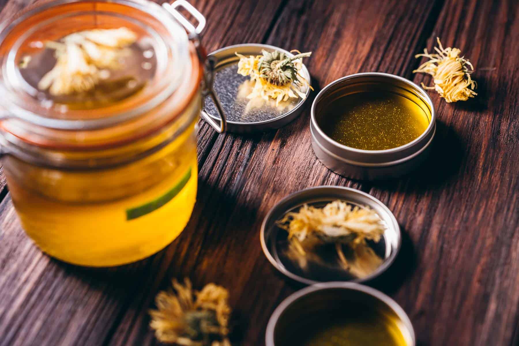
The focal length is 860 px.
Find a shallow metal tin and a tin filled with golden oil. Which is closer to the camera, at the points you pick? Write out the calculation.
Shallow metal tin: pixel (332, 268), depth ~ 39.2 cm
Tin filled with golden oil: pixel (372, 125), depth ~ 43.8 cm
Comparison: 39.2 < 43.8
Answer: shallow metal tin
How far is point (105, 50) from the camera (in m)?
0.361
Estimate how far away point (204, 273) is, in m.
0.394
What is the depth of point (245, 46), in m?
0.475
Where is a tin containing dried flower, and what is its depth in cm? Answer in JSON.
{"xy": [330, 236], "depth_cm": 39.2}
